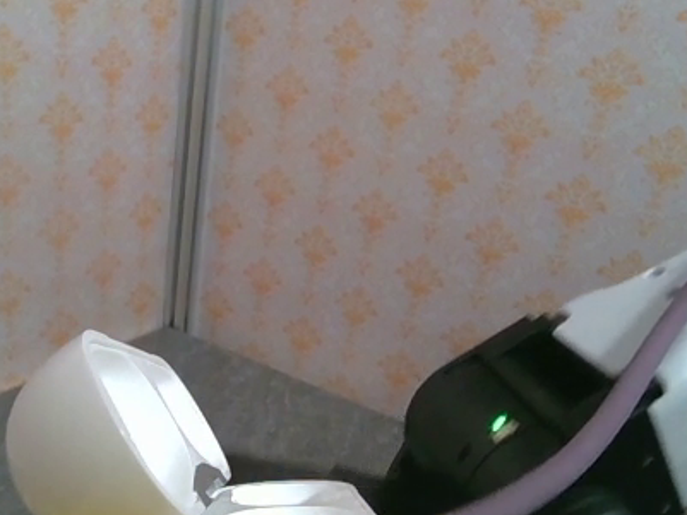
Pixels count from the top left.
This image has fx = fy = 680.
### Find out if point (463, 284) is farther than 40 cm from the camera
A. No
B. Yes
B.

